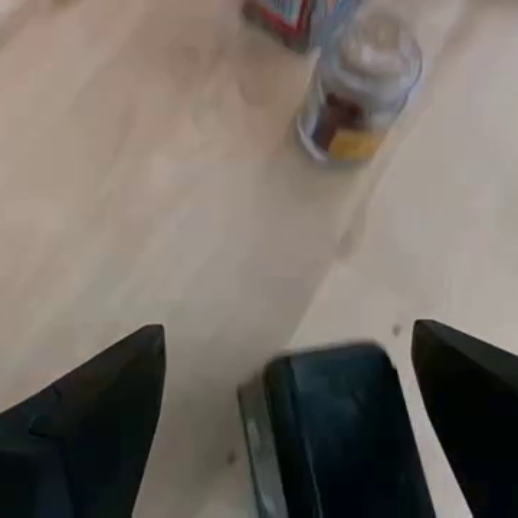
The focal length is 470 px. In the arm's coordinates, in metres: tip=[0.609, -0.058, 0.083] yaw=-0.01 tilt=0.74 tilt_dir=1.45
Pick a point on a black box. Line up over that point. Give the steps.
Black box: pixel (330, 422)
Spot straight below the gripper: (246, 382)
Error right in the picture ≈ 0.009 m
Error up in the picture ≈ -0.019 m
Picture right, in the arm's axes = (cos(yaw), sin(yaw)) = (cos(-0.01), sin(-0.01)) = (1.000, -0.010)
Picture up, in the arm's axes = (-sin(yaw), cos(yaw)) = (0.010, 1.000)
Move = error right * picture right + error up * picture up = 0.009 * (1.000, -0.010) + (-0.019) * (0.010, 1.000) = (0.009, -0.019) m
Goal = tip + move = (0.609, -0.058) + (0.009, -0.019) = (0.618, -0.077) m
Distance to move = sqrt(0.009^2 + (-0.019)^2) = 0.021 m
Already lined up (within 0.02 m)? 0.021 >= 0.02, so no
